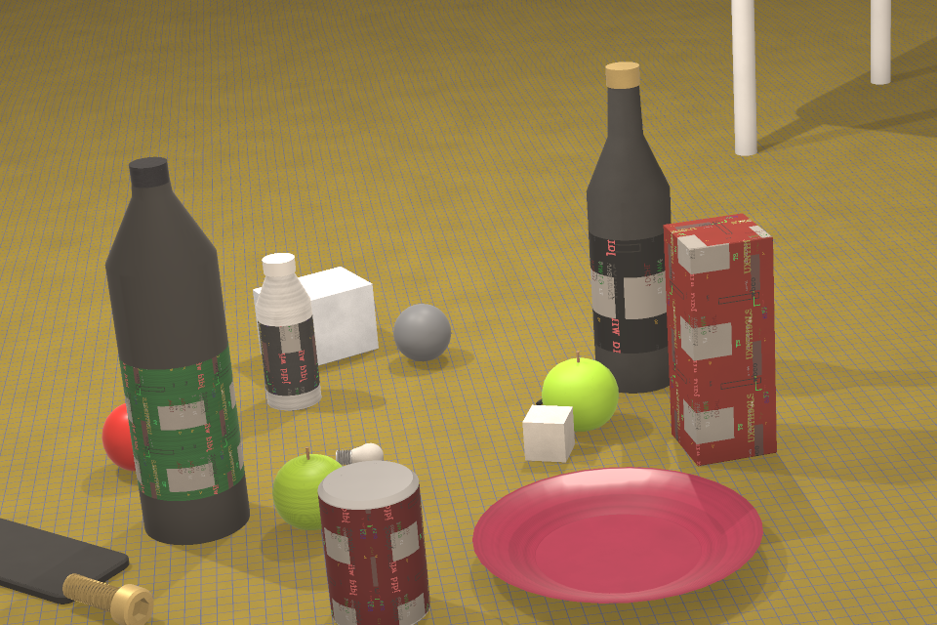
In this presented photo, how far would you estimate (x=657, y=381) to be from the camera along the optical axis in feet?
5.843

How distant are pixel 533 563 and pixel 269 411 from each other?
1.358 ft

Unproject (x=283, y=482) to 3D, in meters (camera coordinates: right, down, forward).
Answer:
(-0.149, 0.137, 1.547)

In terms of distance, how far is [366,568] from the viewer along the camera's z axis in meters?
1.382

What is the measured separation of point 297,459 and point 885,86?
1437mm

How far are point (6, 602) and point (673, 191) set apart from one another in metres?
1.105

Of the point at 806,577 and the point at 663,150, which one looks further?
the point at 663,150

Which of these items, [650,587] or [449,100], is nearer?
[650,587]

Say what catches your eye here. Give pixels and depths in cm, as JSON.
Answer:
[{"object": "bottle", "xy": [176, 366], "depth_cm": 150.7}]

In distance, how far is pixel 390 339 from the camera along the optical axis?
1954 millimetres

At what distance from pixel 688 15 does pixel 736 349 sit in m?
1.727

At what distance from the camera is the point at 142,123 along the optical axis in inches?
111.49

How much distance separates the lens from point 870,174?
234.7 cm

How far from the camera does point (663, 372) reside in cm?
178.2

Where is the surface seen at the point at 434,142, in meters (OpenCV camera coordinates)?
(-0.046, -0.233, 2.623)

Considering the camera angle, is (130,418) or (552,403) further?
(552,403)

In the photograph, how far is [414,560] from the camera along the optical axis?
139.6cm

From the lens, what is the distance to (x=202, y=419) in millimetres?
1529
